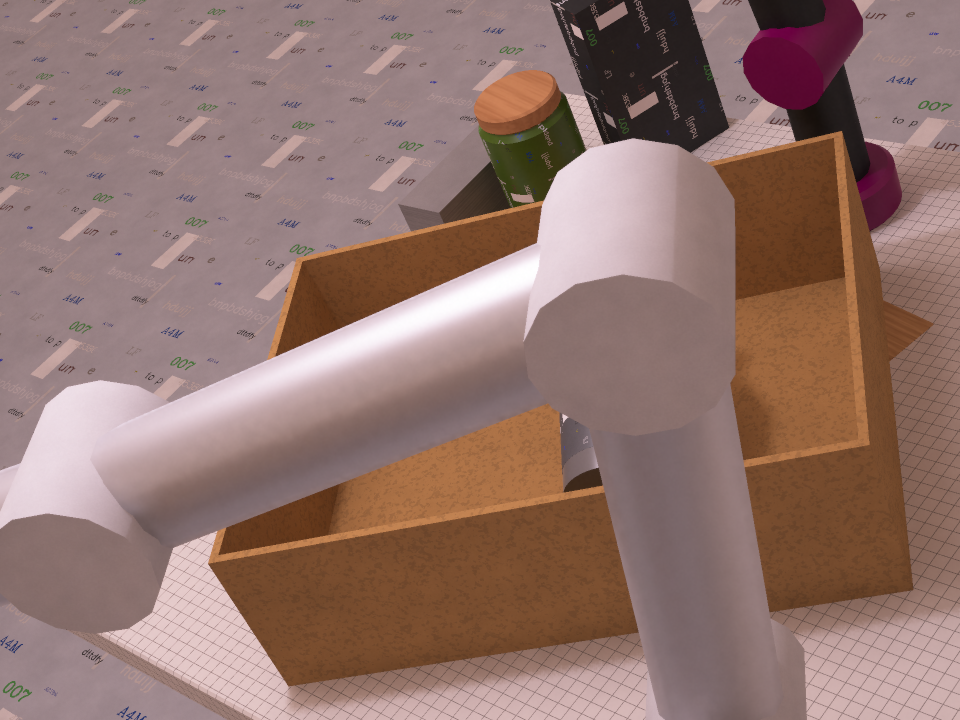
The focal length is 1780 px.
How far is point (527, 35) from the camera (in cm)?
308.2
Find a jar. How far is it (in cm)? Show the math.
Position in the image: (527, 133)
Edges: (488, 153), (573, 117)
Size in the image = √((573 - 488)² + (153 - 117)²) = 92 px
Physical size ≈ 7.1 cm
Distance from the camera = focal length × physical size / size in the image = 1780 × 7.1 / 92 = 137.4 cm
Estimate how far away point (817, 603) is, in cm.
104.4
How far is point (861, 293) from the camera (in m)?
1.085
